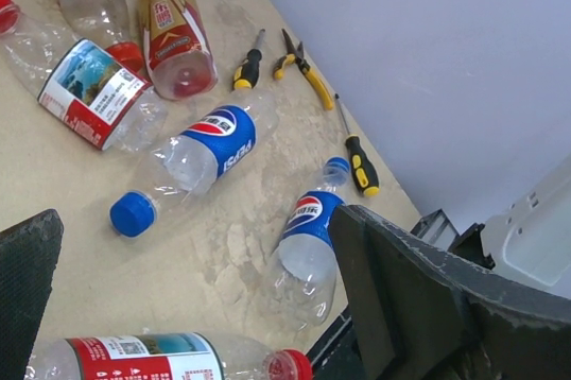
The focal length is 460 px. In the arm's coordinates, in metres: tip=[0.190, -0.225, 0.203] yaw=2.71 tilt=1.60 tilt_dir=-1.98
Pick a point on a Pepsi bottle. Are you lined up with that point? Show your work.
Pepsi bottle: at (183, 167)
Going straight down, the gripper lands at: (13, 371)
Gap right in the image ≈ 0.072 m
Gap up in the image ≈ 0.157 m
Image right, in the arm's axes = (cos(yaw), sin(yaw)) = (cos(2.71), sin(2.71)) = (-0.908, 0.418)
Image up, in the arm's axes = (-sin(yaw), cos(yaw)) = (-0.418, -0.908)
Move = gap right × image right + gap up × image up = 0.072 × (-0.908, 0.418) + 0.157 × (-0.418, -0.908) = (-0.131, -0.112) m
Target = tip + move = (0.190, -0.225) + (-0.131, -0.112) = (0.059, -0.337) m
Length of the move = √((-0.131)² + (-0.112)²) = 0.172 m
Lined up (within 0.02 m)? 0.172 ≥ 0.02, so no
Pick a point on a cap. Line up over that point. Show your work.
Cap: at (133, 214)
Going straight down, the gripper lands at: (13, 371)
Gap right in the image ≈ 0.042 m
Gap up in the image ≈ 0.105 m
Image right, in the arm's axes = (cos(yaw), sin(yaw)) = (cos(2.71), sin(2.71)) = (-0.908, 0.418)
Image up, in the arm's axes = (-sin(yaw), cos(yaw)) = (-0.418, -0.908)
Move = gap right × image right + gap up × image up = 0.042 × (-0.908, 0.418) + 0.105 × (-0.418, -0.908) = (-0.082, -0.078) m
Target = tip + move = (0.190, -0.225) + (-0.082, -0.078) = (0.108, -0.303) m
Length of the move = √((-0.082)² + (-0.078)²) = 0.113 m
Already lined up (within 0.02 m)? 0.113 ≥ 0.02, so no
